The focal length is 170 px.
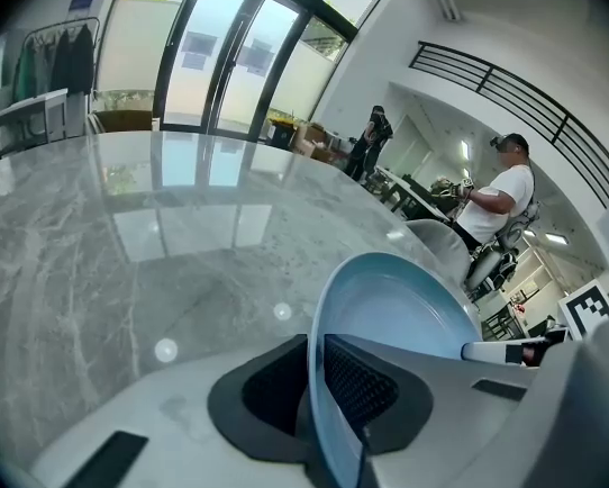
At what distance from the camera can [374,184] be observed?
14.028 feet

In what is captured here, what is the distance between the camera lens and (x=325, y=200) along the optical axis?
0.993 feet

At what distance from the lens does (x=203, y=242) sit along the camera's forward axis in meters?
0.137

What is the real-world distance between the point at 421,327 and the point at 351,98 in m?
3.744

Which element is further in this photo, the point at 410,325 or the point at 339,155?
the point at 339,155

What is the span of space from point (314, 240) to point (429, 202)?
151.3 cm

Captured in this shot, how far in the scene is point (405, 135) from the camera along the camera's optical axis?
3.942 m

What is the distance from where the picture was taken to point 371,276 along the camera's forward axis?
15.0 centimetres

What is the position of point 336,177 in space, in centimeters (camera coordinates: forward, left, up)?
(46.5, -9.0, 19.2)

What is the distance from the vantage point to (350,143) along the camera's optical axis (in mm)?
2780

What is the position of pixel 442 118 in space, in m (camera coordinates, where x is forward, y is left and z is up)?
(2.815, -3.201, 3.062)

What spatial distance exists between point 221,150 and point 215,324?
1.064 ft

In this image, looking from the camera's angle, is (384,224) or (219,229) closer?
(219,229)

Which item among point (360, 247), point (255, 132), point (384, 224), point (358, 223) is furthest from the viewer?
point (255, 132)

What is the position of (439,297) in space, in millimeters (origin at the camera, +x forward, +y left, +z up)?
(153, -152, -59)

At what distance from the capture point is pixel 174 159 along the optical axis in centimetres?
21.4

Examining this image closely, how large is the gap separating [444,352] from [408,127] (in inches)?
222.24

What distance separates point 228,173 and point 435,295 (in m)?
0.319

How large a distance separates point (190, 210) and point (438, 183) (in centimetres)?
199.7

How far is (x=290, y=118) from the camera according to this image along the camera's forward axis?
2.677 m

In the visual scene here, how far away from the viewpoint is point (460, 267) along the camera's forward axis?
428 mm

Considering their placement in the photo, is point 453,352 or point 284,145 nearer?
point 453,352

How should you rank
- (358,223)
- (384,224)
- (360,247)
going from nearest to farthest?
(360,247) → (358,223) → (384,224)
